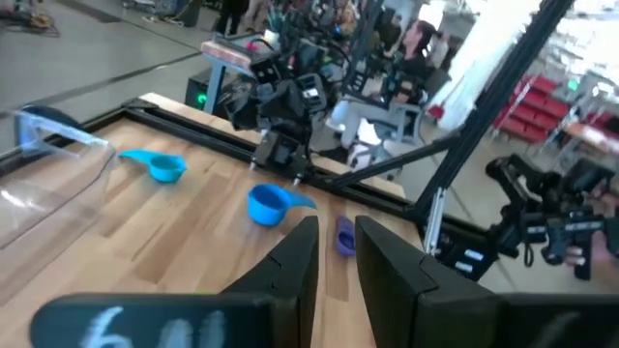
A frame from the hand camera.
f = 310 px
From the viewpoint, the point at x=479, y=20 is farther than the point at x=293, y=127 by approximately two hundred sixty-four centimetres.
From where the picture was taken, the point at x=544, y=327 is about four centimetres away.
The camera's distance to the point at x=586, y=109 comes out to three hundred ninety-three centimetres.
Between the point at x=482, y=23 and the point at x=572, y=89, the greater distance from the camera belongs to the point at x=572, y=89.
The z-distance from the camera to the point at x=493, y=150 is four hundred twenty-nine centimetres.
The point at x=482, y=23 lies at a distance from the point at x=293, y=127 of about three hundred fifty-eight centimetres.
